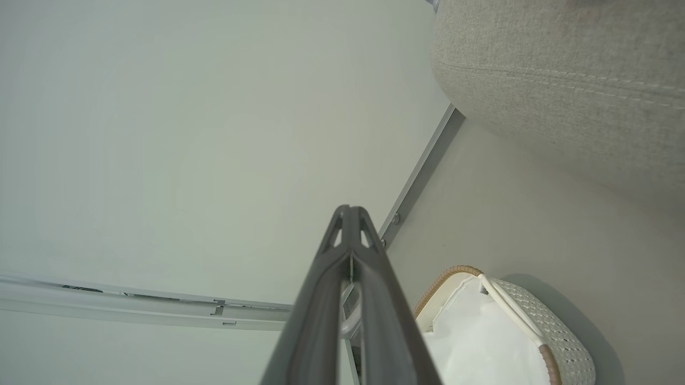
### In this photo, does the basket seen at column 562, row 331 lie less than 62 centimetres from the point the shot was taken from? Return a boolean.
true

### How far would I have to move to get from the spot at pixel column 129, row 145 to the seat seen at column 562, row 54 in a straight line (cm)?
70.9

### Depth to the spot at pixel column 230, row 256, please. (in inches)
29.7

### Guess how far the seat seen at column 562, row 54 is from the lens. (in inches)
6.5

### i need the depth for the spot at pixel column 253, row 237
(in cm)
73.6

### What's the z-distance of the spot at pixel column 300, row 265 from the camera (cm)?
82.4

